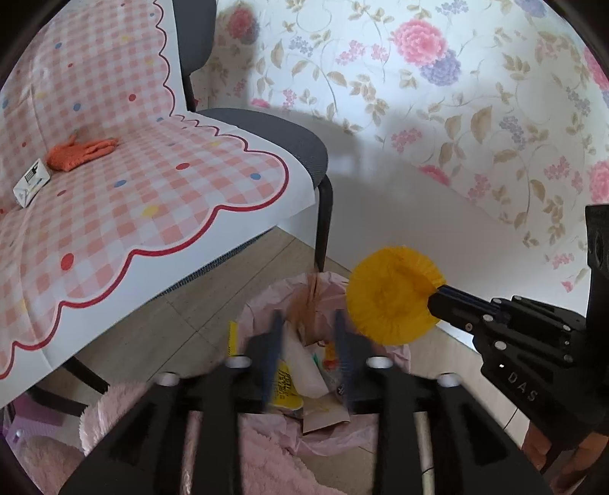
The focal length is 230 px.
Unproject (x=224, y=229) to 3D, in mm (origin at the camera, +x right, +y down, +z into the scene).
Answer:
(-62, -23, 171)

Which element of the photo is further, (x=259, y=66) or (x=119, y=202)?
(x=259, y=66)

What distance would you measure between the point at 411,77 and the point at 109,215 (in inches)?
20.44

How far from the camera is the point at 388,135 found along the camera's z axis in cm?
43.2

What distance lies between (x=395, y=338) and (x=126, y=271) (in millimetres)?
192

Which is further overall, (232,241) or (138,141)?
(138,141)

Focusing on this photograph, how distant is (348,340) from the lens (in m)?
0.095

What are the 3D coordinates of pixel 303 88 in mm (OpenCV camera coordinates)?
(-6, -412, 460)

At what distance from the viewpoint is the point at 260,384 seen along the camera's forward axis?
0.069m

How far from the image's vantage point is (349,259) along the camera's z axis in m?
0.725

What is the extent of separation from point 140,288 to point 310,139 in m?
0.255

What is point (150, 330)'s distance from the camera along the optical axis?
0.515m

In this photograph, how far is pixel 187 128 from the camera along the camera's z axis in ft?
0.915

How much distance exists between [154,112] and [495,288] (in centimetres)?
88.2

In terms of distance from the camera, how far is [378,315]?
0.154 m

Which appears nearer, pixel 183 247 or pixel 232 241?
pixel 183 247

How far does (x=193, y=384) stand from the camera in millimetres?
67

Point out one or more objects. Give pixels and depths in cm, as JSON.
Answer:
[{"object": "pink checked cloth", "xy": [114, 183], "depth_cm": 17.5}, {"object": "bin bag", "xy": [324, 289], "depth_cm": 37.6}, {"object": "wall", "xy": [438, 95], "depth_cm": 31.5}]
